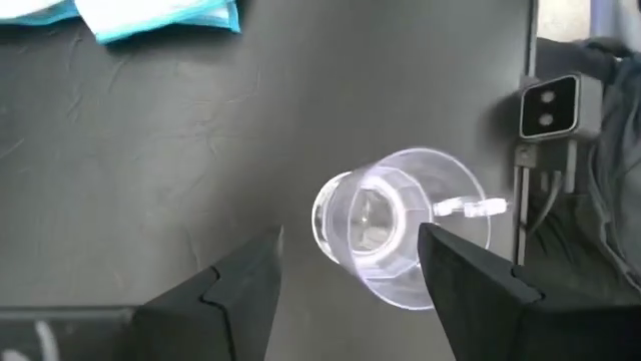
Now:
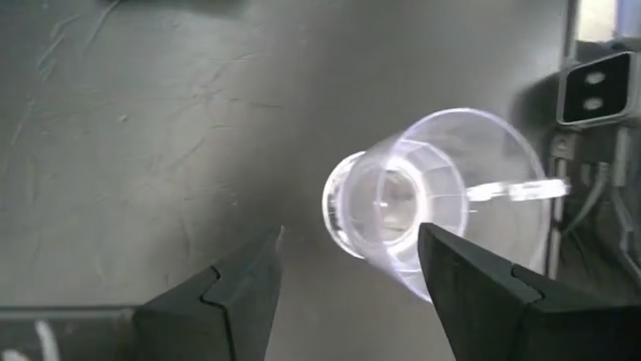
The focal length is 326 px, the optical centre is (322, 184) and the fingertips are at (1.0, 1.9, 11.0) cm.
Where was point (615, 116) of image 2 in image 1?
[564, 132]
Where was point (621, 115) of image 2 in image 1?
[569, 131]
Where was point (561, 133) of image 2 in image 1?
[523, 144]
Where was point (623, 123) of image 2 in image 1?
[572, 137]
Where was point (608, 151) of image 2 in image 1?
[563, 160]
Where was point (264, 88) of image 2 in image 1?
[256, 123]
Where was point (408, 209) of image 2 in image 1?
[385, 221]
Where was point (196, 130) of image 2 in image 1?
[198, 163]
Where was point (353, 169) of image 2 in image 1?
[336, 190]
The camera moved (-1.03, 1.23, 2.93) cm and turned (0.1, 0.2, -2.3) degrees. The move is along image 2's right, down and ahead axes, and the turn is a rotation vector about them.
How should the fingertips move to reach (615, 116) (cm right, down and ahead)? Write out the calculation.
Match in image 1: (564, 132)
Lens distortion: small
Without the rotation = (564, 132) rotated by (-0.1, -0.2, 2.3) degrees = (564, 142)
Shift in x = 564 - 615 = -51 px
Pixels from centre = 564 - 322 = 242 px
Depth = (focal length * move right - pixels from centre * move ahead) / shift = (326 * (-1.03) - 242 * 2.93) / (-51) = (-335.78 - 709.06) / (-51) = -1044.84 / (-51) = 20.5 cm
Right of the camera: about 18.7 cm
Down from the camera: about -4.3 cm
Offset = (right, down, depth) - fingertips = (18.7, -4.3, 20.5) - (1.0, 1.9, 11.0) = (17.7, -6.2, 9.5) cm
Would the fingertips close on that exact spot? no
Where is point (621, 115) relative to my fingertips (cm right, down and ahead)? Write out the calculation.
Match in image 1: (569, 131)
Lens distortion: small
Without the rotation = (569, 131) rotated by (-0.1, -0.2, 2.3) degrees = (569, 142)
Shift in x = 569 - 621 = -52 px
Pixels from centre = 569 - 322 = 247 px
Depth = (focal length * move right - pixels from centre * move ahead) / shift = (326 * (-1.03) - 247 * 2.93) / (-52) = (-335.78 - 723.71) / (-52) = -1059.49 / (-52) = 20.4 cm
Right of the camera: about 18.9 cm
Down from the camera: about -4.4 cm
Offset = (right, down, depth) - fingertips = (18.9, -4.4, 20.4) - (1.0, 1.9, 11.0) = (17.9, -6.3, 9.4) cm
Would the fingertips close on that exact spot? no
